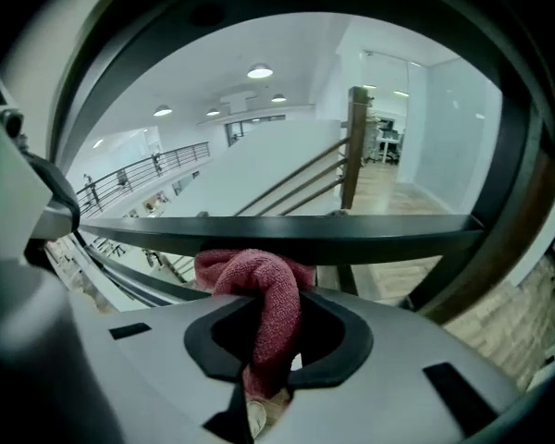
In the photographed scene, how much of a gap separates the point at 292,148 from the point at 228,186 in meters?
1.032

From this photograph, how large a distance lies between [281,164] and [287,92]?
21.843ft

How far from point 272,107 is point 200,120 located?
14.862 feet

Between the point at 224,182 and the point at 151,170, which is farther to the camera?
the point at 151,170

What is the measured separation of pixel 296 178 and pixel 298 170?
109 millimetres

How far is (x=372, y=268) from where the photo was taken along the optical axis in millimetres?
1016

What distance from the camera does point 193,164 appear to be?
7.151 metres

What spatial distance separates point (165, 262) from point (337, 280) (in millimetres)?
4543

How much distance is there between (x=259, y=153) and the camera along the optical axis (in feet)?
5.212

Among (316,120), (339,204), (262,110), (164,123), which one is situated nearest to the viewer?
(316,120)

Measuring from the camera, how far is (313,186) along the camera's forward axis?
169.7 cm

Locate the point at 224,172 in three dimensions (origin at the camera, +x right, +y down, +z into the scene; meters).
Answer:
(-0.733, -0.678, 1.813)

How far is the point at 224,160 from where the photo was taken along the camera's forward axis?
5.643 feet

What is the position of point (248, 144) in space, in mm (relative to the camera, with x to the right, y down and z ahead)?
(-354, -930, 1553)

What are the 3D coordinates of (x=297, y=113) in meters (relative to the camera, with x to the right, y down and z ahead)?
(1.078, -5.966, 6.523)

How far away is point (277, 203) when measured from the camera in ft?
6.247

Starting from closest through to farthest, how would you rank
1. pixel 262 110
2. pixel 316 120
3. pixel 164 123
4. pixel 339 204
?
pixel 316 120 < pixel 339 204 < pixel 164 123 < pixel 262 110

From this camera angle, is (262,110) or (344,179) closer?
(344,179)

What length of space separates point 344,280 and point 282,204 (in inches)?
47.70

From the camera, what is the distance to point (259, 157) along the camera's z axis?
5.315ft

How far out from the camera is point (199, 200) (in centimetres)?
214.4

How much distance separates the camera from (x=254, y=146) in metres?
1.555

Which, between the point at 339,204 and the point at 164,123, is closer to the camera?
the point at 339,204
